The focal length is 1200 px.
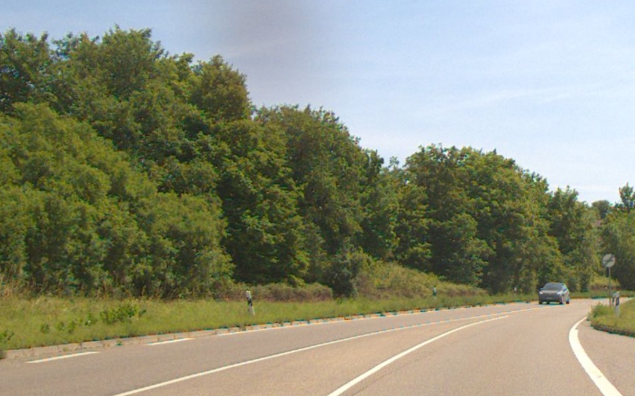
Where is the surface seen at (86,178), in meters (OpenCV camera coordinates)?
(-8.08, -0.62, 44.21)

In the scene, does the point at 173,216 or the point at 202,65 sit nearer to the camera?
the point at 173,216

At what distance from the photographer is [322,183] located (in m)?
66.4

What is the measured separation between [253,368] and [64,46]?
36.9 metres

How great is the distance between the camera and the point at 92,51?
2196 inches

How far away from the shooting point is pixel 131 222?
45.6 m

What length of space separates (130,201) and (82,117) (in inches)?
202

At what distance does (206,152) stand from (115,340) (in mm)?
32465

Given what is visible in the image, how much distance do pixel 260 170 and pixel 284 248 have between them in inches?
211

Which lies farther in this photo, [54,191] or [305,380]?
[54,191]

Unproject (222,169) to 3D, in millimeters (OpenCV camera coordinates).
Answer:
(-4603, -1311, 60409)

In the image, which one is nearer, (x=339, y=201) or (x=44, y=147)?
(x=44, y=147)

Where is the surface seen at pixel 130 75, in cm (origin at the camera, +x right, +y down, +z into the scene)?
(-842, -530, 5716)

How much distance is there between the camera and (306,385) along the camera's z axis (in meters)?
18.2

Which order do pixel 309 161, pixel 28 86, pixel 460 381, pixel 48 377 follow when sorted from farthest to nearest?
pixel 309 161
pixel 28 86
pixel 48 377
pixel 460 381

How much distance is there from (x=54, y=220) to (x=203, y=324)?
8733 millimetres

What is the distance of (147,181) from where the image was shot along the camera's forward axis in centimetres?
4969

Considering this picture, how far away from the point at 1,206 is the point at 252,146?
77.4ft

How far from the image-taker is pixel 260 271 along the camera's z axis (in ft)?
204

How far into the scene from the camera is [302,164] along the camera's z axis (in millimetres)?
68205

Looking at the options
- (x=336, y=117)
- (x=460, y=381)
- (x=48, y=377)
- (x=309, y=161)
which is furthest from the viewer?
(x=336, y=117)

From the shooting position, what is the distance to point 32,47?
53411mm

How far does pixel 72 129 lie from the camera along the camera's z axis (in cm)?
4944
